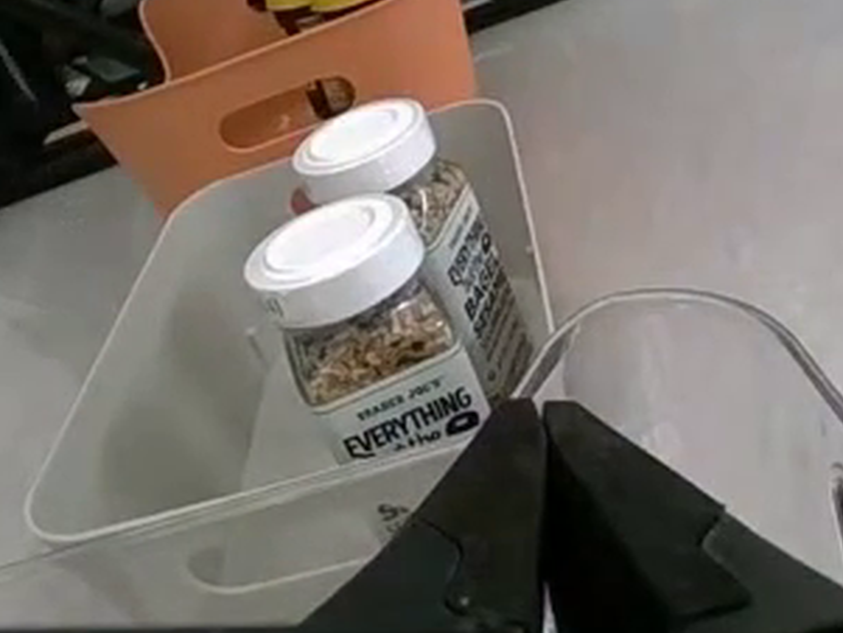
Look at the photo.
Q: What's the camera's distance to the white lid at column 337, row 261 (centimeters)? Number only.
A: 20.6
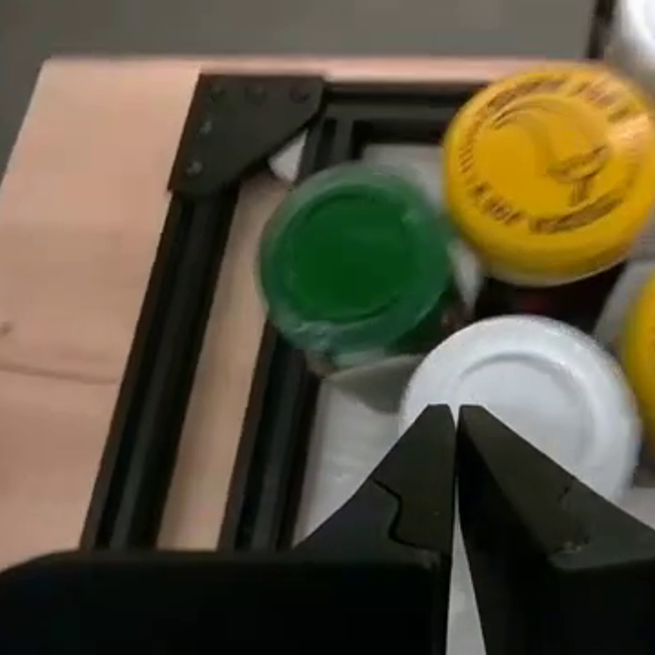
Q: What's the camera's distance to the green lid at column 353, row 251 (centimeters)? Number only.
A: 13.8
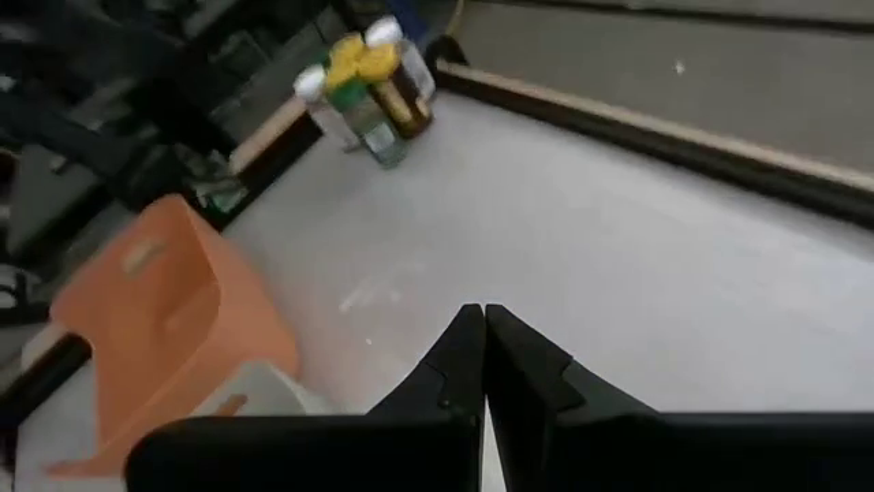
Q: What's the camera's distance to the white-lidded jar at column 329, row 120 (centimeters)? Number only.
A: 57.8
